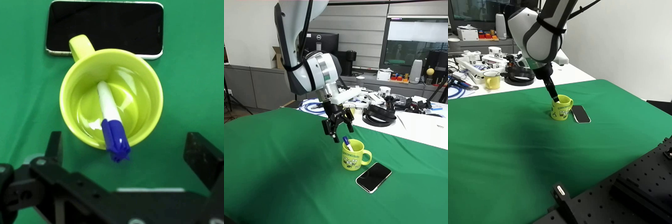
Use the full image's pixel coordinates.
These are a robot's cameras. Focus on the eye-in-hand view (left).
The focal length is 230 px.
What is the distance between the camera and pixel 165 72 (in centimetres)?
29.4

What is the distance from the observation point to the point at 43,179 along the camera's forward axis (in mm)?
100

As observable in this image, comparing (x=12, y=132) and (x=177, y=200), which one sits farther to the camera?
(x=12, y=132)

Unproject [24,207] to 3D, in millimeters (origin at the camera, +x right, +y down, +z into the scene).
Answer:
(-44, 49, 110)

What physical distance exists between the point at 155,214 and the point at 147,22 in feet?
0.854

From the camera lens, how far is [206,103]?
0.290 meters

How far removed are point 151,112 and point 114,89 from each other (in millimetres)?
83

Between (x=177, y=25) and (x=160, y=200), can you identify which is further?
(x=177, y=25)

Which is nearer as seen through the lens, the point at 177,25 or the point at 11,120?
the point at 11,120

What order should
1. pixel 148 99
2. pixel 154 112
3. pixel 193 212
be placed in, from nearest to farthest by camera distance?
pixel 193 212, pixel 154 112, pixel 148 99

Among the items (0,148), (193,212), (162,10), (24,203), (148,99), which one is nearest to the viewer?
(193,212)

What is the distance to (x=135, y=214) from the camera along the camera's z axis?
0.241 feet

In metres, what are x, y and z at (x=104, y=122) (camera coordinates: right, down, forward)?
(-0.007, 0.008, 0.186)

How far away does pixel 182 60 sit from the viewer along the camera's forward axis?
297 millimetres

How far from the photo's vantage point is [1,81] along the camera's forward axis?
10.99 inches

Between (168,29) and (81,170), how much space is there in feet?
0.683

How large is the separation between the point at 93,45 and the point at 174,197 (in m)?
0.230

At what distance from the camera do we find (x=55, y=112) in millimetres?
277

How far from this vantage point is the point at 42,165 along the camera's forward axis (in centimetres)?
10.9

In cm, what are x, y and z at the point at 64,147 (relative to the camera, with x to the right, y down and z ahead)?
(-5.7, 4.3, 27.1)

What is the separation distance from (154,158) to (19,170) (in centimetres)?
19.2

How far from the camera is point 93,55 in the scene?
7.61 inches

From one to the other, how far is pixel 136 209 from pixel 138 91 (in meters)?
0.172
